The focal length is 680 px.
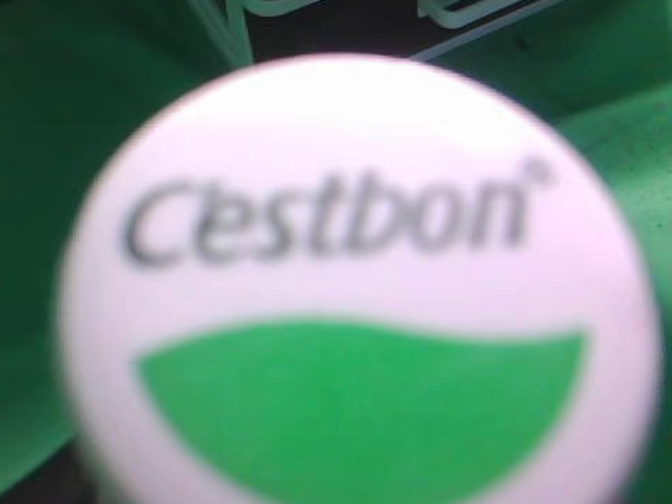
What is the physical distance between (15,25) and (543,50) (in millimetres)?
401

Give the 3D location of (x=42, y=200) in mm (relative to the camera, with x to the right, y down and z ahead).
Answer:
(-197, -34, 447)

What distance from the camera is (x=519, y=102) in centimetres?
44.7

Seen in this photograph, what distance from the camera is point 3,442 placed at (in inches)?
14.35

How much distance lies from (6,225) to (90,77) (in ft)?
0.446

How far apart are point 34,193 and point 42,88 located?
0.098 m

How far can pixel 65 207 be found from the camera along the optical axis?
1.458 ft

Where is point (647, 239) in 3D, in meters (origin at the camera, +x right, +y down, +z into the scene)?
(0.169, -0.007, 0.384)

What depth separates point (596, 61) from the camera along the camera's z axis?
0.455m

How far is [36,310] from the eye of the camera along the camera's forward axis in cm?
40.5

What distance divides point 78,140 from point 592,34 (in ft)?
1.183

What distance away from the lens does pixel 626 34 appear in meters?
0.465

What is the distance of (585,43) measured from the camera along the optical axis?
464 millimetres

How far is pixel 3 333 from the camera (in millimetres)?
397

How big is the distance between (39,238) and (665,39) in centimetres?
42.8

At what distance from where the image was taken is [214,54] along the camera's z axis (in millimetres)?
494

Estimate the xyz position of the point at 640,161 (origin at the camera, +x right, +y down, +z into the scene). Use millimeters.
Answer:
(178, -53, 411)

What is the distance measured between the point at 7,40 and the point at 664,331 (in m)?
0.497
